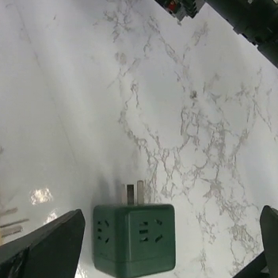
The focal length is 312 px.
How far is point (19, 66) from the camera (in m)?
0.250
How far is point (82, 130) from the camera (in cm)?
27.9
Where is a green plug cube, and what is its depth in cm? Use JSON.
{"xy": [134, 241], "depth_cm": 24.2}
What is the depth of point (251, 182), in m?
0.420
